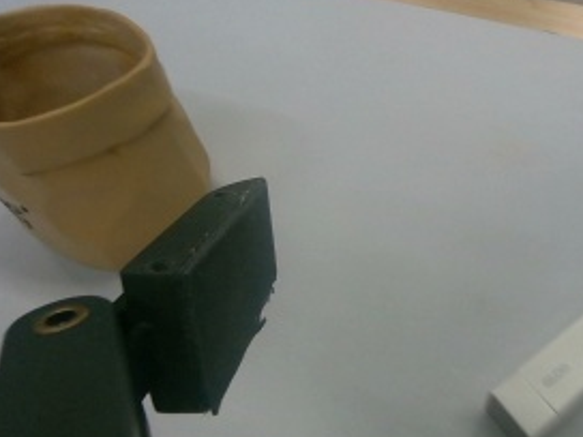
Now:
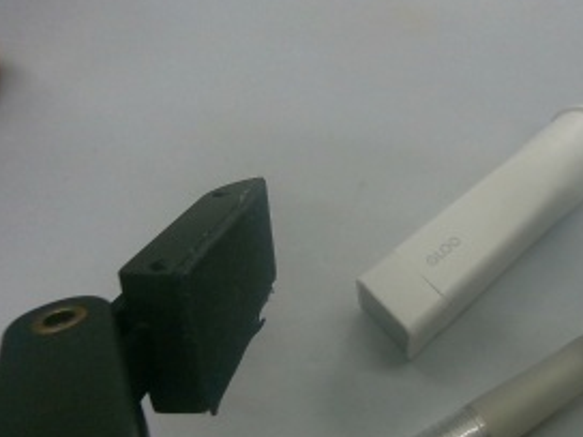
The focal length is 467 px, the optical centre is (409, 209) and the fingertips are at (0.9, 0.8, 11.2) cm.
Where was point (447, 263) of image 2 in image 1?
[559, 385]
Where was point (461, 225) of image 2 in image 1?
[569, 354]
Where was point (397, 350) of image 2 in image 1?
out of view
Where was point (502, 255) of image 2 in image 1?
out of view
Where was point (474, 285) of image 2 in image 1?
[579, 404]
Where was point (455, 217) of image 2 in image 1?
[564, 346]
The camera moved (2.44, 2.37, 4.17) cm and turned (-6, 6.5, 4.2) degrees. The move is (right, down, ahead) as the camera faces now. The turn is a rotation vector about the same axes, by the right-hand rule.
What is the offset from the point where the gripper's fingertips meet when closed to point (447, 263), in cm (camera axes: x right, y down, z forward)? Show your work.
Same point in image 1: (559, 385)
Lens distortion: small
With the camera's turn undone = (559, 385) rotated by (6, -6.5, -4.2) degrees = (509, 318)
Disparity in x = 509 - 447 = 62 px
Pixels from centre = 509 - 409 = 100 px
Depth = (focal length * move right - pixels from centre * move ahead) / disparity = (467 * 2.44 - 100 * 4.17) / 62 = (1139.48 - 417) / 62 = 722.48 / 62 = 11.7 cm
Right of the camera = (x - centre x) * depth / focal length = (447 - 409) * 11.7 / 467 = 1.0 cm
Down from the camera = (y - centre y) * depth / focal length = (263 - 209) * 11.7 / 467 = 1.4 cm
From the fingertips = (right, down, depth) - fingertips = (1.0, 1.4, 11.7) - (0.9, 0.8, 11.2) = (0.1, 0.6, 0.5) cm
Between the fingers? yes
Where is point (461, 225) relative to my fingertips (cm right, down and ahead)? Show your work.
Same point in image 1: (569, 354)
Lens distortion: small
With the camera's turn undone = (569, 354) rotated by (6, -6.5, -4.2) degrees = (516, 289)
Disparity in y = 289 - 225 = 64 px
Pixels from centre = 289 - 209 = 80 px
Depth = (focal length * move down - pixels from centre * move ahead) / disparity = (467 * 2.37 - 80 * 4.17) / 64 = (1106.79 - 333.6) / 64 = 773.19 / 64 = 12.1 cm
Right of the camera = (x - centre x) * depth / focal length = (461 - 409) * 12.1 / 467 = 1.3 cm
Down from the camera = (y - centre y) * depth / focal length = (225 - 209) * 12.1 / 467 = 0.4 cm
From the fingertips = (right, down, depth) - fingertips = (1.3, 0.4, 12.1) - (0.9, 0.8, 11.2) = (0.4, -0.4, 0.9) cm
Between the fingers? maybe
